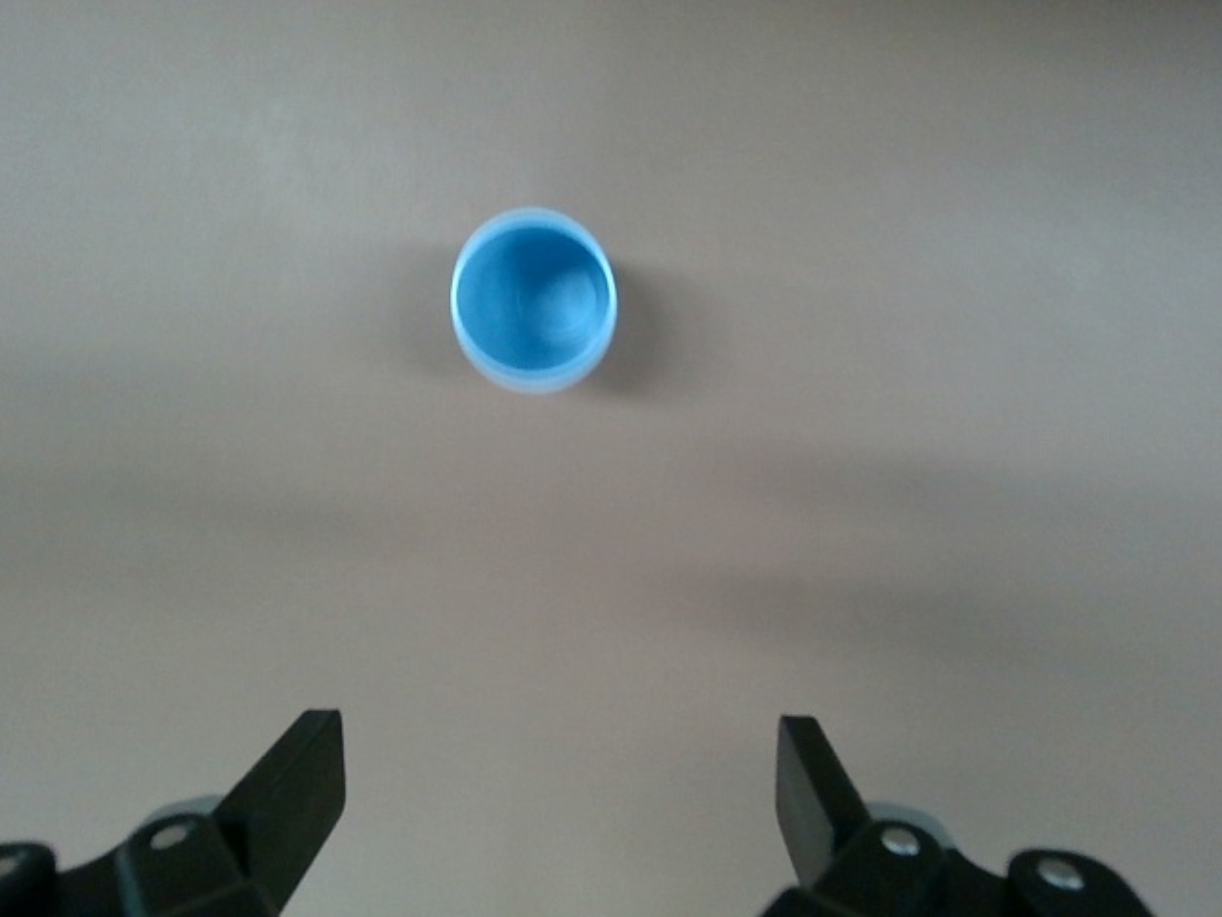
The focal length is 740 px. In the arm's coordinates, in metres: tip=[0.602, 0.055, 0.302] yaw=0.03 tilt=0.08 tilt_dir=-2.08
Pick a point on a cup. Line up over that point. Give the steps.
Cup: pixel (535, 300)
Spot straight below the gripper: (613, 467)
Gap right in the picture ≈ -0.045 m
Gap up in the picture ≈ 0.102 m
Picture right, in the arm's axes = (cos(yaw), sin(yaw)) = (cos(0.03), sin(0.03)) = (1.000, 0.030)
Picture up, in the arm's axes = (-sin(yaw), cos(yaw)) = (-0.030, 1.000)
Move = gap right * picture right + gap up * picture up = -0.045 * (1.000, 0.030) + 0.102 * (-0.030, 1.000) = (-0.048, 0.101) m
New position = tip + move = (0.602, 0.055) + (-0.048, 0.101) = (0.554, 0.156) m
Length of the move = sqrt((-0.048)^2 + 0.101^2) = 0.112 m
Lined up already (within 0.02 m)? 0.112 >= 0.02, so no
